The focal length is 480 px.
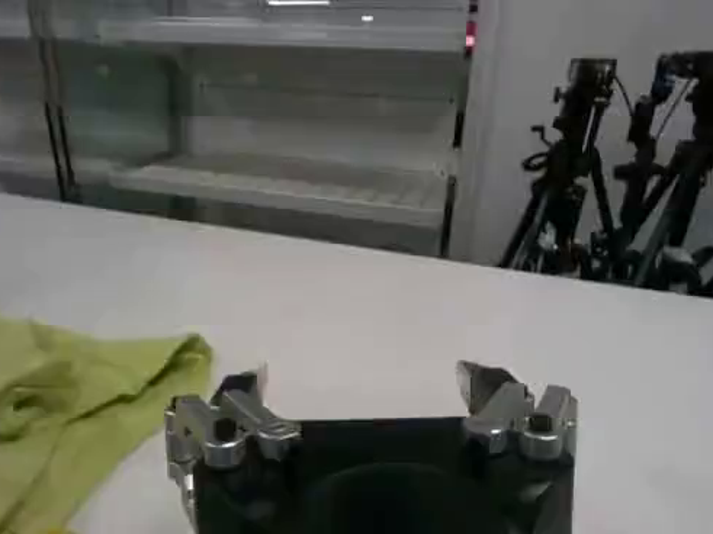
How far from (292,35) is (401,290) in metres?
0.749

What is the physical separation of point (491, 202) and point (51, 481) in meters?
1.370

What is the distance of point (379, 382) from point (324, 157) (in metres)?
1.193

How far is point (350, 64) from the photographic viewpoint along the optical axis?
4.489 ft

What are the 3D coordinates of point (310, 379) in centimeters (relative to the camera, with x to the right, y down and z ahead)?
(-3.7, 8.9, 37.7)

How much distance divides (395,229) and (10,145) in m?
1.286

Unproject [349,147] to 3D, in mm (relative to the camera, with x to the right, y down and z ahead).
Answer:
(-22, -358, 1450)

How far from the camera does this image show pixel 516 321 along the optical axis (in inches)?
18.98

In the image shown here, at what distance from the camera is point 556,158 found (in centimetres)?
105.8

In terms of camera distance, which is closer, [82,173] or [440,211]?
[440,211]

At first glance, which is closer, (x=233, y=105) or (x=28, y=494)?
(x=28, y=494)

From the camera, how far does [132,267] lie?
566 millimetres

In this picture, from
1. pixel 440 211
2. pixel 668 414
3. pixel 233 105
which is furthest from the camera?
pixel 233 105

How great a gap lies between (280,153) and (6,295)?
1114mm

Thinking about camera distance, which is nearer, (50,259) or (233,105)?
(50,259)

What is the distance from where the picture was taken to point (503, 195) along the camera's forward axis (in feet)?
4.769

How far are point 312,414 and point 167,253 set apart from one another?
1.196ft

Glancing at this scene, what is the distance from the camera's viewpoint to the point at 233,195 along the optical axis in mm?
1196

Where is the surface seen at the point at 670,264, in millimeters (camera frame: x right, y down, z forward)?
(728, -5, 1108)

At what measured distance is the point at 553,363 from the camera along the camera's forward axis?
16.26 inches

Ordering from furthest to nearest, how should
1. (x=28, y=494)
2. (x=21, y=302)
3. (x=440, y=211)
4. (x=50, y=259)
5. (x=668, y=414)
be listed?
(x=440, y=211), (x=50, y=259), (x=21, y=302), (x=668, y=414), (x=28, y=494)

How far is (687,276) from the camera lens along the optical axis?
111.5 centimetres

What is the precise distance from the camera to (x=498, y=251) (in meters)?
1.508
